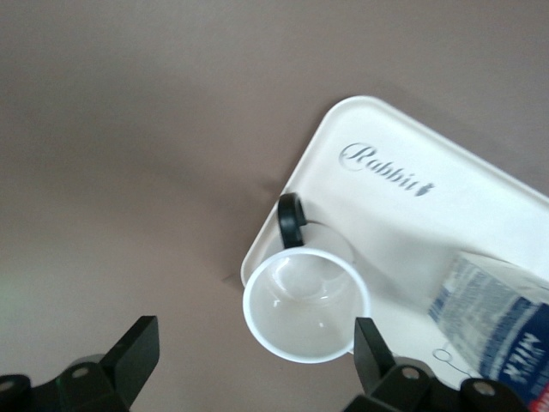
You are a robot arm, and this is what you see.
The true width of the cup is 8.6 cm.
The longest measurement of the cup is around 12.2 cm.
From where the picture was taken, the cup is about 34.0 cm away.
